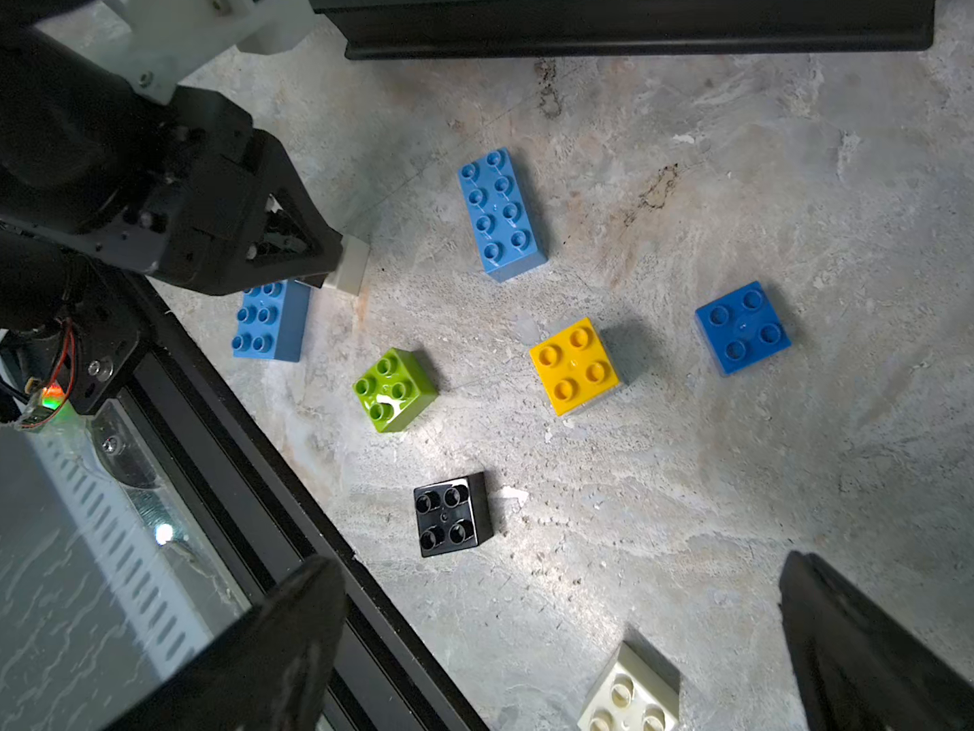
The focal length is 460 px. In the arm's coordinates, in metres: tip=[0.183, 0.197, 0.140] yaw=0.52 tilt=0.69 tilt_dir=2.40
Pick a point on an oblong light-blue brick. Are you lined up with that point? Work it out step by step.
Oblong light-blue brick: pixel (269, 319)
Where the gripper would land if lowered straight down: (623, 481)
Error right in the image ≈ -0.204 m
Error up in the image ≈ 0.079 m
Image right, in the arm's axes = (cos(yaw), sin(yaw)) = (cos(0.52), sin(0.52)) = (0.868, 0.497)
Image up, in the arm's axes = (-sin(yaw), cos(yaw)) = (-0.497, 0.868)
Move = error right × image right + error up × image up = -0.204 × (0.868, 0.497) + 0.079 × (-0.497, 0.868) = (-0.216, -0.033) m
New position = tip + move = (0.183, 0.197) + (-0.216, -0.033) = (-0.033, 0.164) m
Distance to move = √((-0.216)² + (-0.033)²) = 0.219 m
Lined up (within 0.02 m)? 0.219 ≥ 0.02, so no
